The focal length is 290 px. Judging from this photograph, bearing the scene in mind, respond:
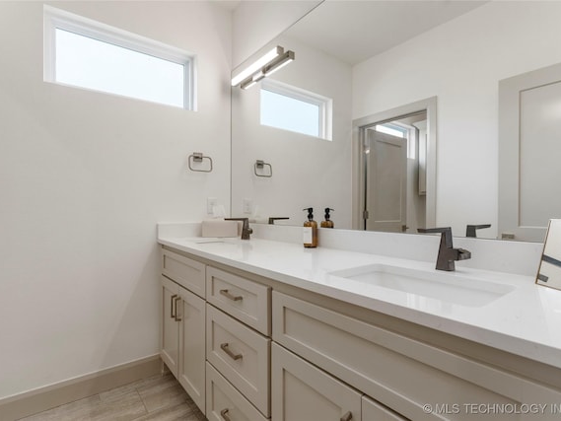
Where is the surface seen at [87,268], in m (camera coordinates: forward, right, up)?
(1.74, -1.12, -0.34)

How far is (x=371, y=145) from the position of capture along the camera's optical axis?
1383 millimetres

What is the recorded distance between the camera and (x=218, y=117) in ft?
7.32

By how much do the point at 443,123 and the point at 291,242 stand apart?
3.36ft

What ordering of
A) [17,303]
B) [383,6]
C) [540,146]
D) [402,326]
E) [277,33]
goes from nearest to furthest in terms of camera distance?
[402,326]
[540,146]
[383,6]
[17,303]
[277,33]

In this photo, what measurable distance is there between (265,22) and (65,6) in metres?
1.14

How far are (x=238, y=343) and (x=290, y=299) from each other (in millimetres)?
388

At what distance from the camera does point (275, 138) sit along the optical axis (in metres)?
2.00

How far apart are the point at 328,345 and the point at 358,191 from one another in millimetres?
843

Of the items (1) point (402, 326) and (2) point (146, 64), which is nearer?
(1) point (402, 326)

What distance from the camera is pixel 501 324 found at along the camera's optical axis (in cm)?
49

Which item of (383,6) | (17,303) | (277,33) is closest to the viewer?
(383,6)

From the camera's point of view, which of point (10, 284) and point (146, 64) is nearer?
point (10, 284)

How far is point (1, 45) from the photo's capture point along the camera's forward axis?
1.50m

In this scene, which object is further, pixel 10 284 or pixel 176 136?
pixel 176 136

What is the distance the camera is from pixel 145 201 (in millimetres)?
1912

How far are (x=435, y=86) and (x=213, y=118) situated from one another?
1550 millimetres

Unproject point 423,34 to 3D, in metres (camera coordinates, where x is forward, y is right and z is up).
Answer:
(1.17, 0.57, 0.71)

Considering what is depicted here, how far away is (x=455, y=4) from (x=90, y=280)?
221cm

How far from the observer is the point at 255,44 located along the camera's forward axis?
6.73ft

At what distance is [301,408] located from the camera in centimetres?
84

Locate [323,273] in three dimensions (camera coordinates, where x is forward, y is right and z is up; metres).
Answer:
(0.89, 0.13, -0.19)

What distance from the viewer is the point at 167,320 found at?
1852mm
